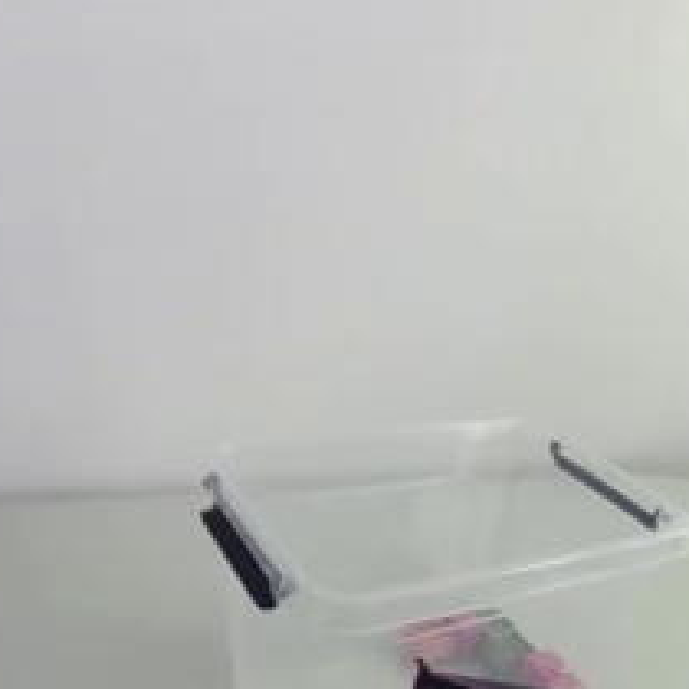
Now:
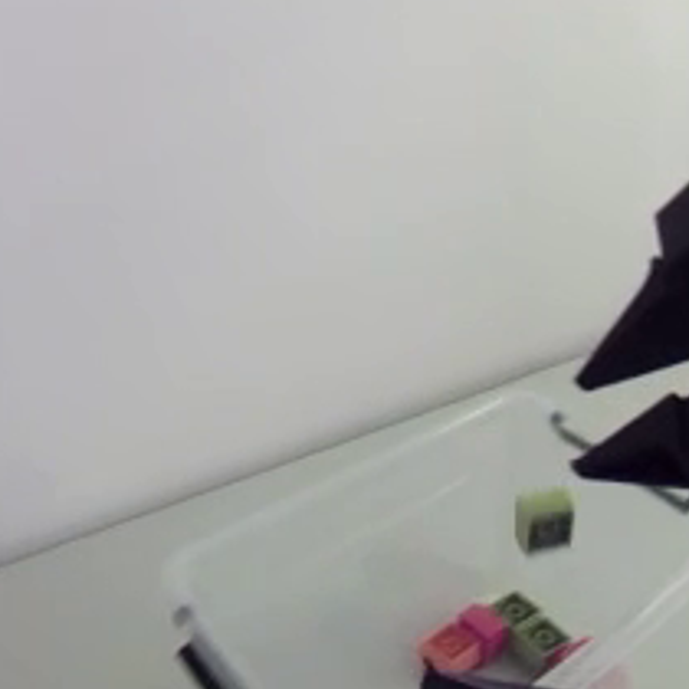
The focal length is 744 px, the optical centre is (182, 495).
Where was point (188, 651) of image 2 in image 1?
[211, 512]
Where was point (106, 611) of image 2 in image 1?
[127, 552]
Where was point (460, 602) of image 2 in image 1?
[445, 604]
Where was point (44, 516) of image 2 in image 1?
[93, 469]
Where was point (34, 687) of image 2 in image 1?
[45, 591]
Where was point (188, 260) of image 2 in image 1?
[277, 279]
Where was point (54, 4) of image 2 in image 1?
[223, 40]
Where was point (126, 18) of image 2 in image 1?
[277, 66]
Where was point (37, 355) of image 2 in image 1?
[130, 321]
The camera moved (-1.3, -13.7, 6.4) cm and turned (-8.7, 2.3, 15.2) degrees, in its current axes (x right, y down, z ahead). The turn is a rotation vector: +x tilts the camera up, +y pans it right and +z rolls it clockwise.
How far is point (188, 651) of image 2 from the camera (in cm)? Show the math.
Match in image 1: (211, 512)
Lens distortion: small
With the camera's turn undone = (211, 512) rotated by (8.7, -2.3, -15.2) degrees = (170, 396)
Disparity in y = 396 − 651 = -255 px
Pixels from centre = 396 − 495 = -99 px
Depth = (focal length × move down − pixels from centre × move ahead) ÷ disparity = (744 × (-13.7) − (-99) × 6.4) ÷ (-255) = (-10192.8 − (-633.6)) ÷ (-255) = -9559.2 ÷ (-255) = 37.5 cm
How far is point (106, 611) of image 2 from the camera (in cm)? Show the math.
Match in image 1: (127, 552)
Lens distortion: small
With the camera's turn undone = (127, 552) rotated by (8.7, -2.3, -15.2) degrees = (99, 457)
Disparity in y = 457 − 611 = -154 px
Pixels from centre = 457 − 495 = -38 px
Depth = (focal length × move down − pixels from centre × move ahead) ÷ disparity = (744 × (-13.7) − (-38) × 6.4) ÷ (-154) = (-10192.8 − (-243.2)) ÷ (-154) = -9949.6 ÷ (-154) = 64.6 cm
